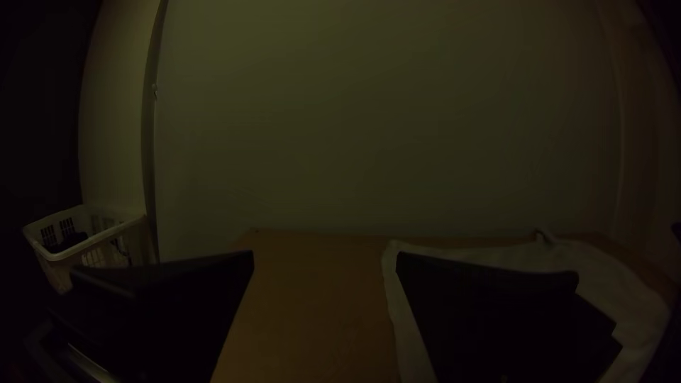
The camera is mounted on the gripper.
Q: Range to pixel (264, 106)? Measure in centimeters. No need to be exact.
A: 54 cm
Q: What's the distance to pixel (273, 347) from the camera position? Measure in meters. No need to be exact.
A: 0.21 m
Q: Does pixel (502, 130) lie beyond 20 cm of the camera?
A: yes
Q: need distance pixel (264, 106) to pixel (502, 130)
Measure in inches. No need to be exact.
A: 23 in
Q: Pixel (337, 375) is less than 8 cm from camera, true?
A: no
